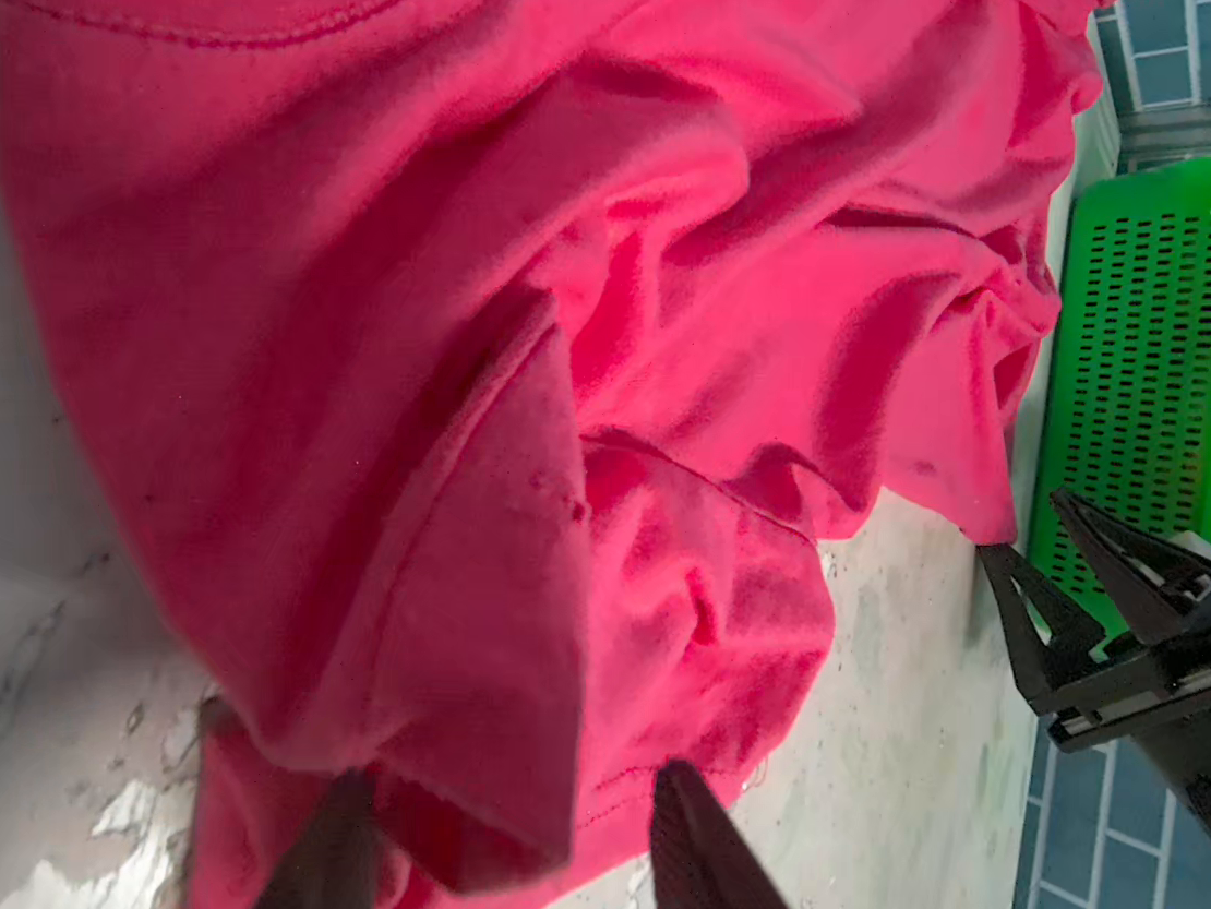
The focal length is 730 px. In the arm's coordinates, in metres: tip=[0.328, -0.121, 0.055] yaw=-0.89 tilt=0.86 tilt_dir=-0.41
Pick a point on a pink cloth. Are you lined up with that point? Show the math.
Pink cloth: at (541, 59)
Spot straight below the gripper: (504, 795)
Error right in the image ≈ 0.045 m
Error up in the image ≈ 0.100 m
Image right, in the arm's axes = (cos(yaw), sin(yaw)) = (cos(-0.89), sin(-0.89)) = (0.629, -0.777)
Image up, in the arm's axes = (-sin(yaw), cos(yaw)) = (0.777, 0.629)
Move = error right × image right + error up × image up = 0.045 × (0.629, -0.777) + 0.100 × (0.777, 0.629) = (0.106, 0.028) m
New position = tip + move = (0.328, -0.121) + (0.106, 0.028) = (0.434, -0.093) m
Length of the move = √(0.106² + 0.028²) = 0.110 m
Lined up (within 0.02 m)? 0.110 ≥ 0.02, so no
